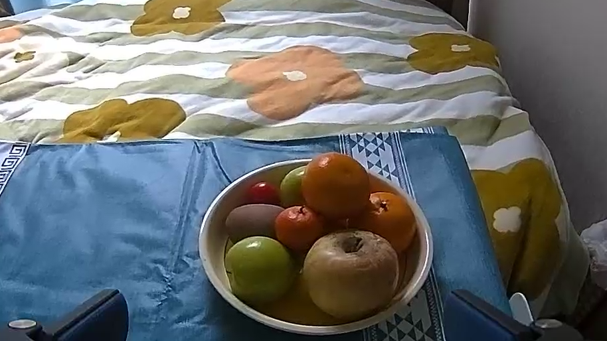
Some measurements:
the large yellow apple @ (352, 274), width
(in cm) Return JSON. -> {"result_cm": 7.6}
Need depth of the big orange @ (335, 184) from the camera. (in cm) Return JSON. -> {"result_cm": 39.9}
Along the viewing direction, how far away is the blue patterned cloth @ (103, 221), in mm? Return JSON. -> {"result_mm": 478}
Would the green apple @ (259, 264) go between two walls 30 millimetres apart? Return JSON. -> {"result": false}
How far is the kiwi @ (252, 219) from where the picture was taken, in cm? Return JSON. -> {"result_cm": 42.9}
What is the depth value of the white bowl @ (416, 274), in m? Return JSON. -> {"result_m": 0.389}
